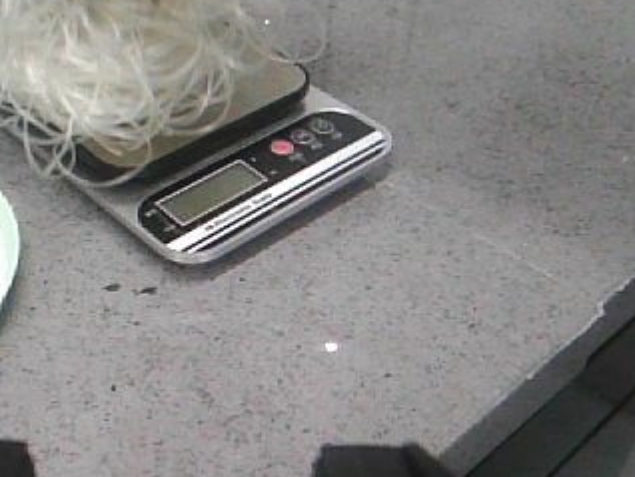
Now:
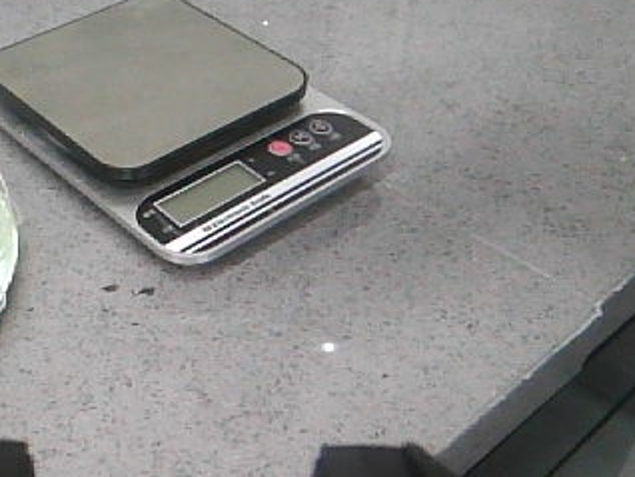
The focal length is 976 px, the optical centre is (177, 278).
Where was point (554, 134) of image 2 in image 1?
[556, 134]
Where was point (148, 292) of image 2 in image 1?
[150, 291]
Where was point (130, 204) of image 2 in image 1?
[132, 203]
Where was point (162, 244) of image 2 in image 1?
[164, 243]
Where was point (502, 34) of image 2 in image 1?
[503, 34]
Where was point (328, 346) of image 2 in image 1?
[330, 345]
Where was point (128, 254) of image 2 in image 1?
[130, 253]
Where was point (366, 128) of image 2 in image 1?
[368, 128]
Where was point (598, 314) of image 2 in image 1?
[600, 314]
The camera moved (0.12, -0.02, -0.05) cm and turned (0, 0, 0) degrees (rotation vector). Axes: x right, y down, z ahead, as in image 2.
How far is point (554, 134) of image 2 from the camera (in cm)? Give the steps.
In image 1: (556, 134)
Lens distortion: small
Corrected for the turn = (556, 134) rotated by (0, 0, 0) degrees = (556, 134)
Shift in x = 556 - 554 = 2 px, too small to triangulate
Depth ~ 53.7 cm
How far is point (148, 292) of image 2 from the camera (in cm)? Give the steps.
In image 1: (150, 291)
Lens distortion: small
Corrected for the turn = (150, 291) rotated by (0, 0, 0) degrees = (150, 291)
Shift in x = 150 - 148 = 2 px, too small to triangulate
Depth ~ 45.4 cm
